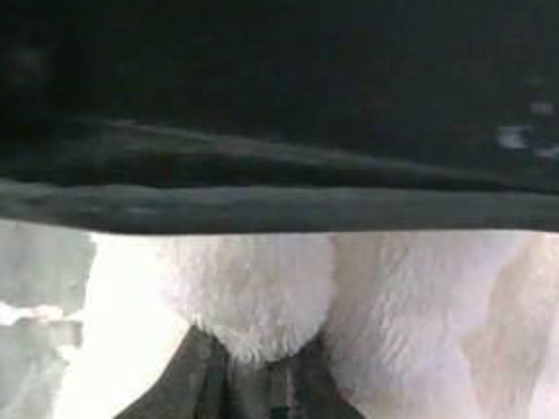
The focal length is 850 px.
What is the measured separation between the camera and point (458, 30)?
74 mm

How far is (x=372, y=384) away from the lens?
5.38 inches

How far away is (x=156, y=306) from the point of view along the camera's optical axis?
0.133 metres

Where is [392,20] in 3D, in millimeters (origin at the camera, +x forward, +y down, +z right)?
(73, -16, 10)

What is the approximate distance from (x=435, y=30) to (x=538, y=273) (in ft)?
0.282

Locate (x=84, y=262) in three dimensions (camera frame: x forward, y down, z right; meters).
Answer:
(0.210, 0.013, -0.048)

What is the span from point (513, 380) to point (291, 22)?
0.319ft

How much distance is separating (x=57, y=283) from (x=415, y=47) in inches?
6.22

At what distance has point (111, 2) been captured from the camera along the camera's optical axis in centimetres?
6.7

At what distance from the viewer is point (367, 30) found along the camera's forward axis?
7.3cm

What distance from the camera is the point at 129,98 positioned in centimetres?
7.0

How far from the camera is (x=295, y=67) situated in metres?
0.072

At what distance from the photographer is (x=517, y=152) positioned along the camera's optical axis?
0.079m

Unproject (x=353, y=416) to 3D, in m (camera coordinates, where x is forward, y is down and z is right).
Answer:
(0.097, 0.024, 0.009)

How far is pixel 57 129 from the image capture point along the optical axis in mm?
68

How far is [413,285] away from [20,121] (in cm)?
9.0
